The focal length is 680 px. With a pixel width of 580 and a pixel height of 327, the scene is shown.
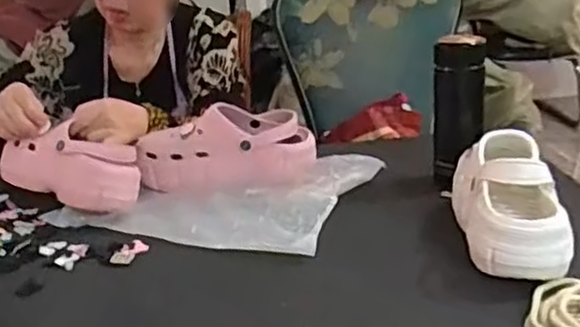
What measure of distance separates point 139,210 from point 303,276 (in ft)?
0.90

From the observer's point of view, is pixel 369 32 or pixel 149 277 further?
pixel 369 32

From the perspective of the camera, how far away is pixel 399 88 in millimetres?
1690

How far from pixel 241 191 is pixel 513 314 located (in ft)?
1.36

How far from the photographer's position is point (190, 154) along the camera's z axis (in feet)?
3.09

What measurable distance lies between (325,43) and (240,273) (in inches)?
38.94

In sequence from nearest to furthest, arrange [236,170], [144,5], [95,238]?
1. [95,238]
2. [236,170]
3. [144,5]

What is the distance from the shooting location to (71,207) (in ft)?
2.88

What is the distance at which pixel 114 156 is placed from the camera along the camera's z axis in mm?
894

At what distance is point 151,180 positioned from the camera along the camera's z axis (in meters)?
0.95

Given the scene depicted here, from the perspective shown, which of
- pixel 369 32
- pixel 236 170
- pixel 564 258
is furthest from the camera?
pixel 369 32

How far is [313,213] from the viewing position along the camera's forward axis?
80.0 centimetres

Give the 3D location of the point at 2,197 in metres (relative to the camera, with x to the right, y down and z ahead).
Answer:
(-0.425, 0.051, 0.966)

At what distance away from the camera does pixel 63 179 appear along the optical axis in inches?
34.67

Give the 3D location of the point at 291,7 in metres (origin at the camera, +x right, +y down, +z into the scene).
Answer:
(0.003, -0.369, 1.594)

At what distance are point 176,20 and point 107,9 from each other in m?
0.16

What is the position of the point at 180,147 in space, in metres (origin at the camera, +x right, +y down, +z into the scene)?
(-0.154, -0.023, 0.942)

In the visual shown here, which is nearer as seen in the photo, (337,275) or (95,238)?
(337,275)

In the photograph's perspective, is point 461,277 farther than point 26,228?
No

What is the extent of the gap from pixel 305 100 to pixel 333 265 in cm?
95.7

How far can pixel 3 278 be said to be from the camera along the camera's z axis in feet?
2.46

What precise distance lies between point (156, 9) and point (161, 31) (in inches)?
2.07

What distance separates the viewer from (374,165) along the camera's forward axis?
95.3 cm
